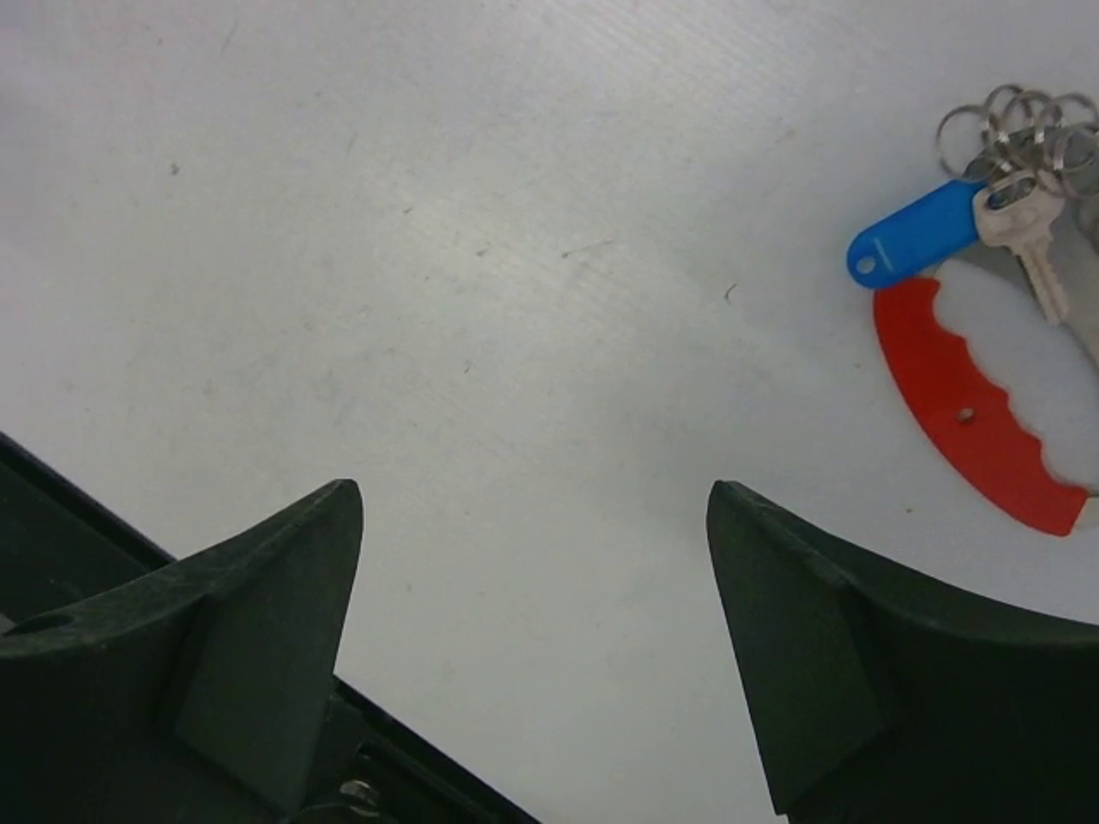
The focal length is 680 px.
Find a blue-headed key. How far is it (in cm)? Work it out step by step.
Position in the image: (933, 227)
Endpoints: (905, 206), (938, 263)
Size in the image = sqrt((938 - 905)**2 + (263 - 206)**2) = 66 px
Physical size ~ 2.2 cm
Depth = focal length * physical size / size in the image = 680 * 2.2 / 66 = 22.7 cm
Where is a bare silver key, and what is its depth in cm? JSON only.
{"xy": [1017, 213], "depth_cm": 21.5}
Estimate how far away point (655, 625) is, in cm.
32.1
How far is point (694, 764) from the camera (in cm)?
34.4
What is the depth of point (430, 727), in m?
0.39
